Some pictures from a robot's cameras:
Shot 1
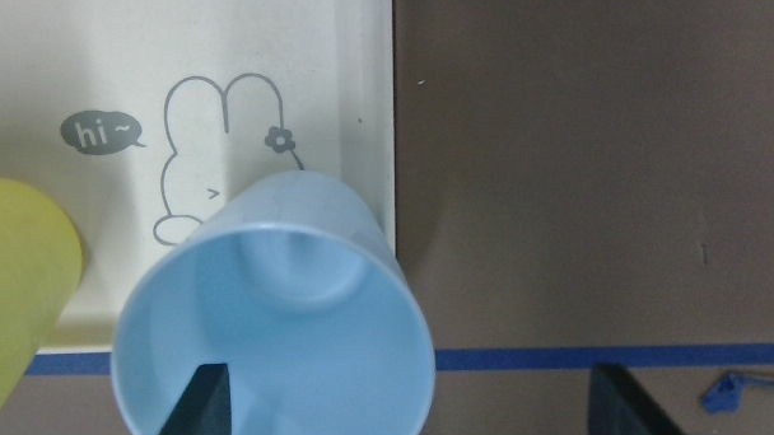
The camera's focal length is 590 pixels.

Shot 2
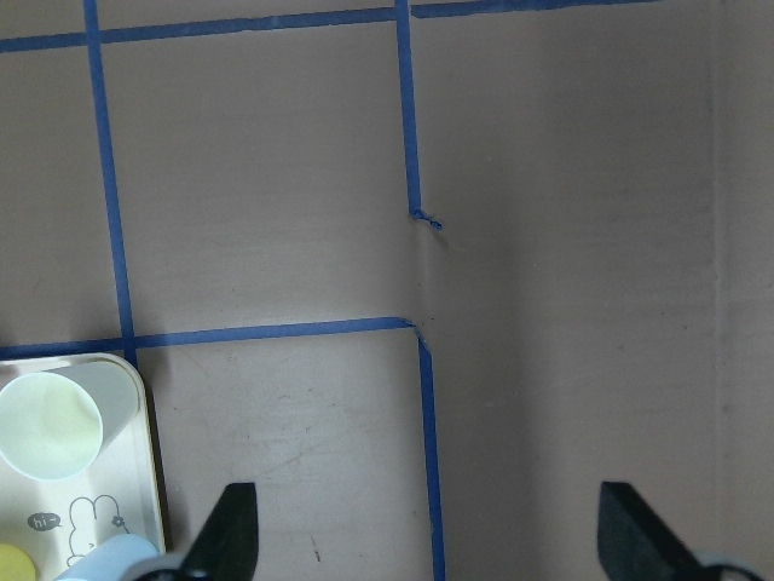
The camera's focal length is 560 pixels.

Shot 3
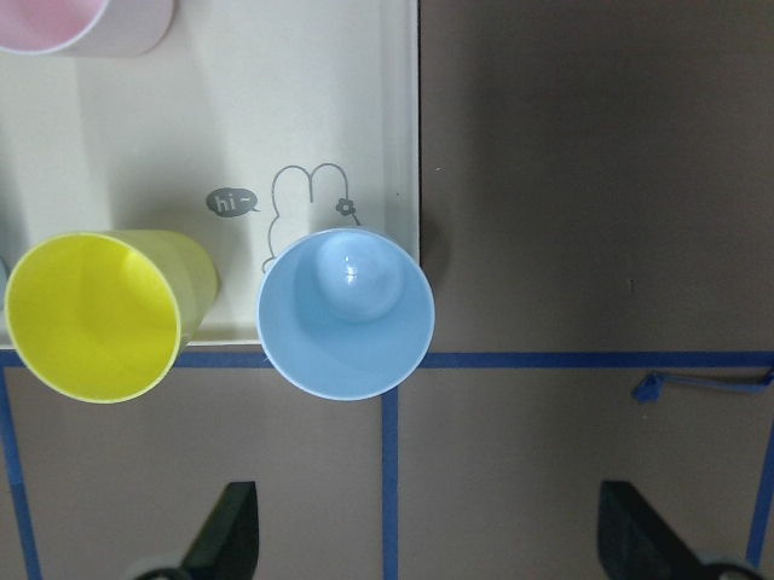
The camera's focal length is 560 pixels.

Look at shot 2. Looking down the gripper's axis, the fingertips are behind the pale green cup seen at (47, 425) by twenty-six centimetres.
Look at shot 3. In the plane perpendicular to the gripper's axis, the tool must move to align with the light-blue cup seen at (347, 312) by four centimetres left and three centimetres up.
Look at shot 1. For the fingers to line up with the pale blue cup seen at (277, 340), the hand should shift four centimetres left.
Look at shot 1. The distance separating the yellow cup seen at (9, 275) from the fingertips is twelve centimetres.
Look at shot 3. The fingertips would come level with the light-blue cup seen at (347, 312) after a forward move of sixteen centimetres.
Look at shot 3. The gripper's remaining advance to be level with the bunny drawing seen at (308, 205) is sixteen centimetres.
